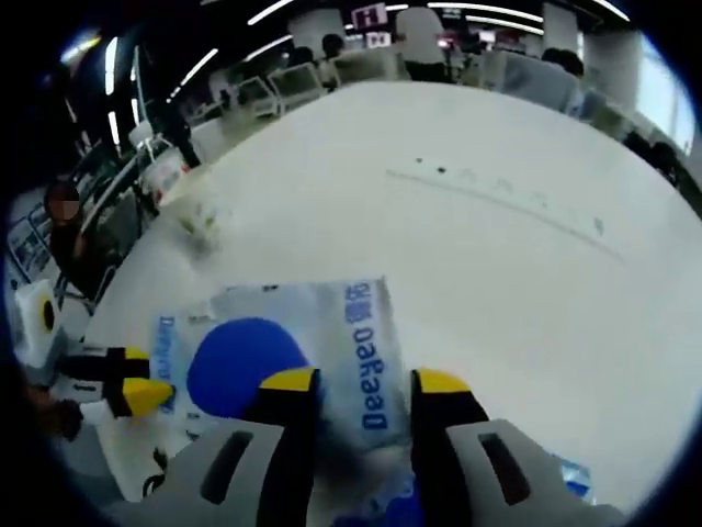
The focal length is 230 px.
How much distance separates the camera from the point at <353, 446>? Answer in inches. 3.9
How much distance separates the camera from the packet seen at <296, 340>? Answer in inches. 5.5
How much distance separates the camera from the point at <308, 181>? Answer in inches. 10.5
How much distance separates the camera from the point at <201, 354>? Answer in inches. 5.6
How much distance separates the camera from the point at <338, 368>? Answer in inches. 4.9
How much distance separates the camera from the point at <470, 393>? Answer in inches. 3.2
